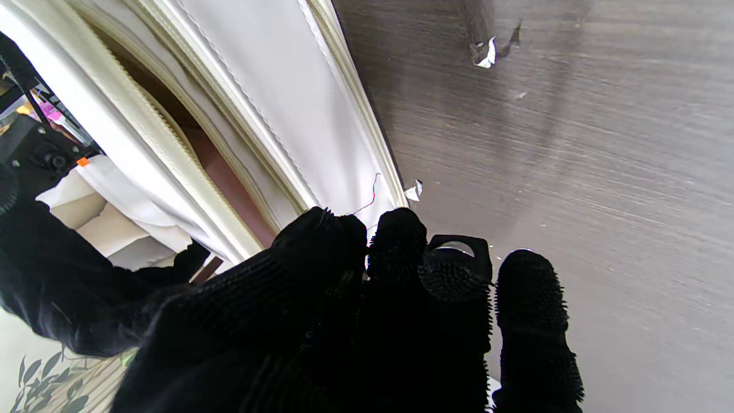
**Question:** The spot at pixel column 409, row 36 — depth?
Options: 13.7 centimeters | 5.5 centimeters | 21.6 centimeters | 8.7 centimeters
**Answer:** 13.7 centimeters

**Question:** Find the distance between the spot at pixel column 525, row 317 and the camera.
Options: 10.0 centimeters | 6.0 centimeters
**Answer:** 10.0 centimeters

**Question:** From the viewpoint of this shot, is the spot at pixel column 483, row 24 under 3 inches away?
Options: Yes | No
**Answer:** No

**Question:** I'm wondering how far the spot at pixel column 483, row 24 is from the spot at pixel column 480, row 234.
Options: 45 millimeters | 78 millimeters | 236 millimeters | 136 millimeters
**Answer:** 136 millimeters

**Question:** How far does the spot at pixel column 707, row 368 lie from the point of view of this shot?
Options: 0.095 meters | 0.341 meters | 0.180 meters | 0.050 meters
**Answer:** 0.180 meters

